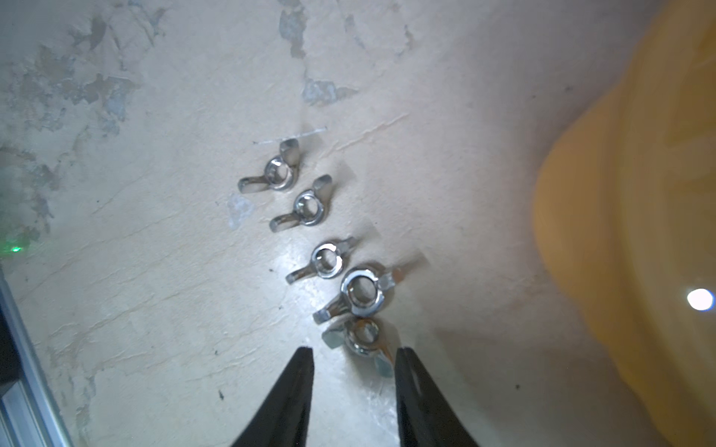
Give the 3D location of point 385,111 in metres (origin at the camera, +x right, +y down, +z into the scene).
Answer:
(0.015, -0.048, 0.118)

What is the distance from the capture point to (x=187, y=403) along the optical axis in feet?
0.452

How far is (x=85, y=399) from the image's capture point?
15.6cm

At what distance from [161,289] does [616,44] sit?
243 mm

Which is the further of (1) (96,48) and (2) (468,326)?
(1) (96,48)

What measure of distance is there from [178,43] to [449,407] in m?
0.210

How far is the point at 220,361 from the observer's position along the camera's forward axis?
0.440ft

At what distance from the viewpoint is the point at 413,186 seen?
0.372 ft

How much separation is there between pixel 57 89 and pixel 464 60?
262mm

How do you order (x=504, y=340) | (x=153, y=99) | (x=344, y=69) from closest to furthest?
1. (x=504, y=340)
2. (x=344, y=69)
3. (x=153, y=99)

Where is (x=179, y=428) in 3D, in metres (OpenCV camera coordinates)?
(-0.095, 0.106, 0.138)

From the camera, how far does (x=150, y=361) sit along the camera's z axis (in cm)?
14.5

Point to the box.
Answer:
(639, 231)

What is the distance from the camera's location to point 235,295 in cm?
13.3

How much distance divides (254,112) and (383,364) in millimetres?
134

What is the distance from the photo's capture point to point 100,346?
155mm

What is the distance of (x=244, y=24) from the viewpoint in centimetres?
13.8

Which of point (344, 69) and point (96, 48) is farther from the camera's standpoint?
point (96, 48)
